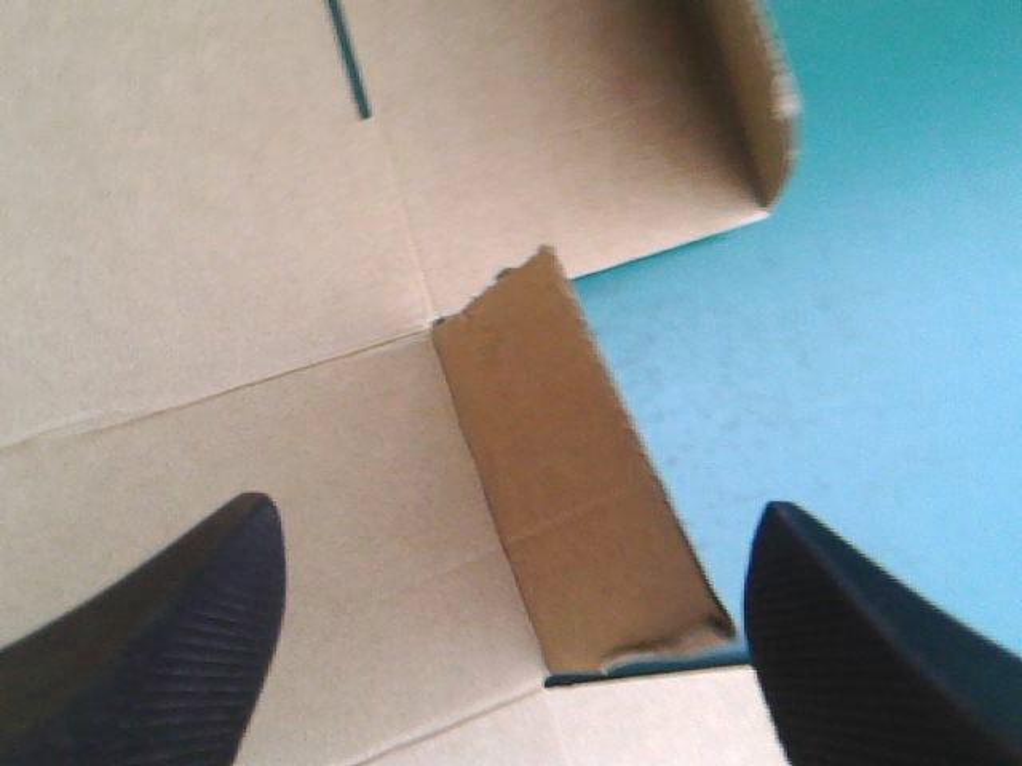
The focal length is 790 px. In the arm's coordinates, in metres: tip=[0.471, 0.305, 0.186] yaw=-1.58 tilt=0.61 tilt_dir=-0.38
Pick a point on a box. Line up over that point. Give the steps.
Box: at (240, 254)
Going straight down, the gripper lands at: (422, 530)
Error right in the image ≈ -0.054 m
Error up in the image ≈ 0.074 m
Image right, in the arm's axes = (cos(yaw), sin(yaw)) = (cos(-1.58), sin(-1.58)) = (-0.009, -1.000)
Image up, in the arm's axes = (-sin(yaw), cos(yaw)) = (1.000, -0.009)
Move = error right × image right + error up × image up = -0.054 × (-0.009, -1.000) + 0.074 × (1.000, -0.009) = (0.074, 0.053) m
Target = tip + move = (0.471, 0.305) + (0.074, 0.053) = (0.545, 0.358) m
Length of the move = √(0.074² + 0.053²) = 0.091 m
Lined up already (within 0.02 m)? 0.091 ≥ 0.02, so no
